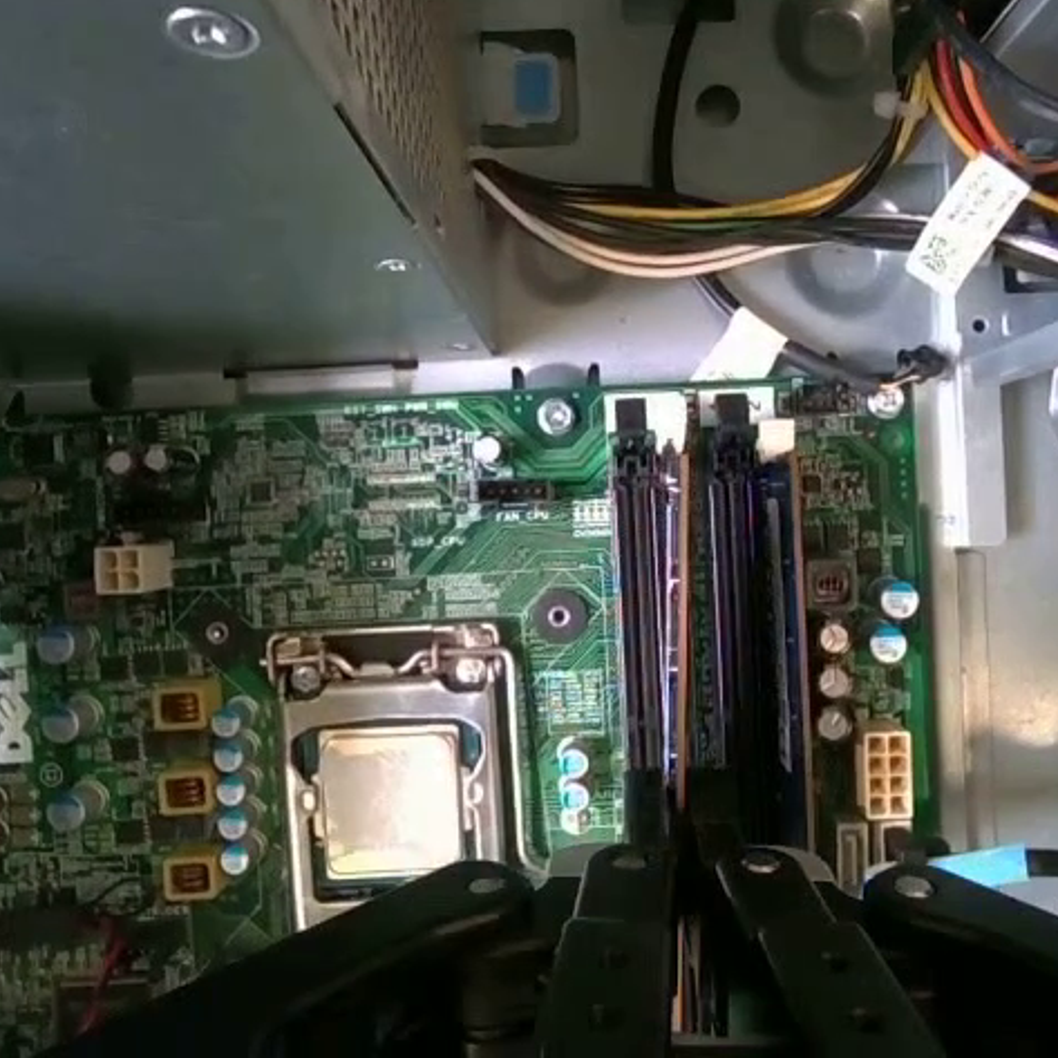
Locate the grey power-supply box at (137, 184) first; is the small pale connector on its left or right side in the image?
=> Right
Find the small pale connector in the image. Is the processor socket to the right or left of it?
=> Left
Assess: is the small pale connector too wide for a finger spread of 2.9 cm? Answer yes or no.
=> No
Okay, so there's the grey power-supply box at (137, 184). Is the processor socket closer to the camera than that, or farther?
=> Farther
